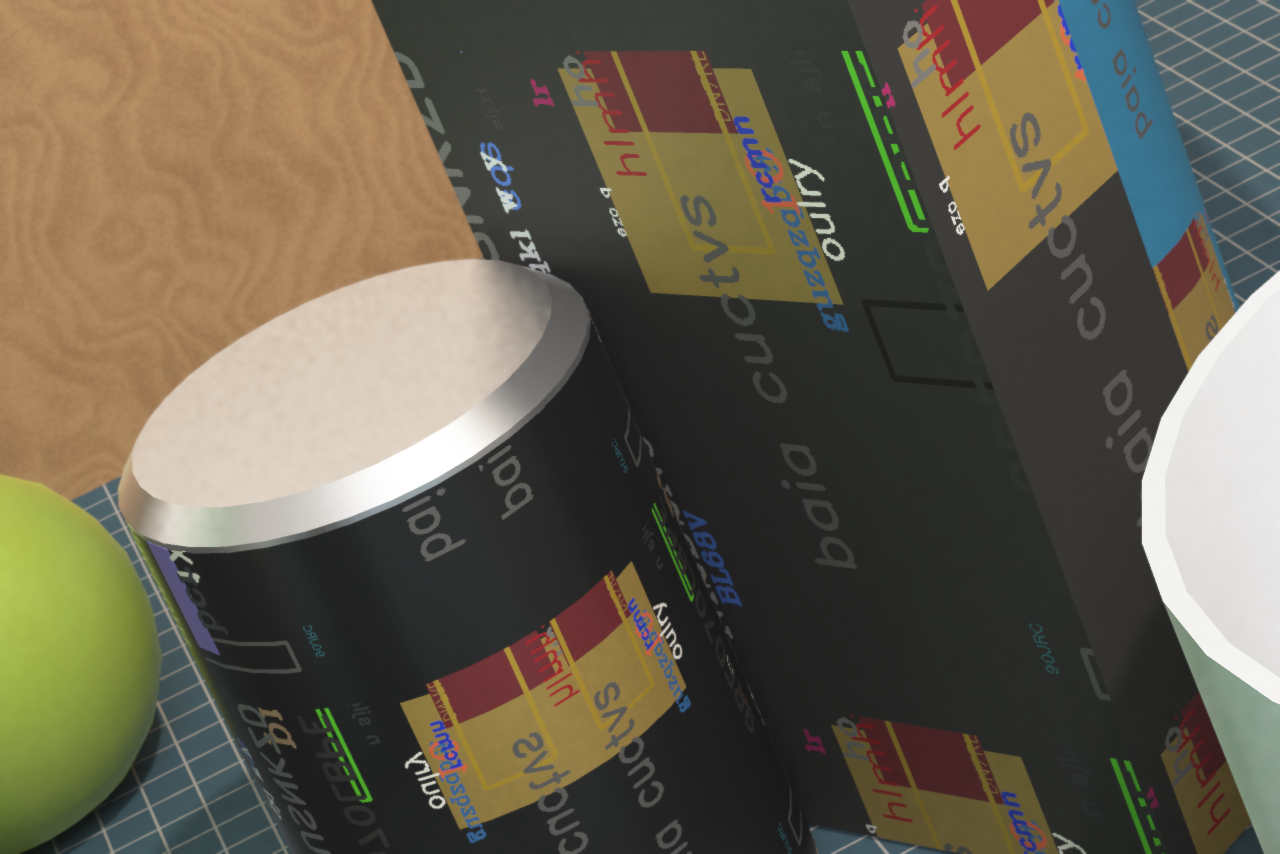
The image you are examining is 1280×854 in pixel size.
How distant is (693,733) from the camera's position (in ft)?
1.839

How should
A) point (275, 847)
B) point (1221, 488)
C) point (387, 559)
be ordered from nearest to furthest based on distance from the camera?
point (1221, 488)
point (387, 559)
point (275, 847)

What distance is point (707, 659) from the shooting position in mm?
566

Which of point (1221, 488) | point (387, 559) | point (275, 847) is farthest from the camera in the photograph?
point (275, 847)

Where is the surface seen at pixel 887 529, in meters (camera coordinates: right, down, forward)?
(0.036, 0.015, 0.557)

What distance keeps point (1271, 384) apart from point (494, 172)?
0.127 meters

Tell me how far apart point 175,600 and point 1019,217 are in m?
0.132

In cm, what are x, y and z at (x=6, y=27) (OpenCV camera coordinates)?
(-18.8, -11.9, 113.8)

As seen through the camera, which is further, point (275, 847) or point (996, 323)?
point (275, 847)

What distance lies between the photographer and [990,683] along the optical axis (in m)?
0.563

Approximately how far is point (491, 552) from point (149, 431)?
6.4 cm

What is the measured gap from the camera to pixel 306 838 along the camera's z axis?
56.4 cm

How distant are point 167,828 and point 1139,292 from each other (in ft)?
0.772

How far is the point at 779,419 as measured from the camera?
55.9cm

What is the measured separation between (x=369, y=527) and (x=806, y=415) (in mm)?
69

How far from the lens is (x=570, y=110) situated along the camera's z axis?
1.802ft

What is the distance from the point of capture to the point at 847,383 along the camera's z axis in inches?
21.41

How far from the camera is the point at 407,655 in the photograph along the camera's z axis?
21.06 inches

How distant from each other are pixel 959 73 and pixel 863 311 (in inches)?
1.50

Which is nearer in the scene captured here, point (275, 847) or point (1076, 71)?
point (1076, 71)

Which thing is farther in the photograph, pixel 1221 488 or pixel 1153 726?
pixel 1153 726

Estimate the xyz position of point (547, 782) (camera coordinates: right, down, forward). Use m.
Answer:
(-0.013, 0.051, 0.547)

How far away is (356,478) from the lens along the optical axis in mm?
527
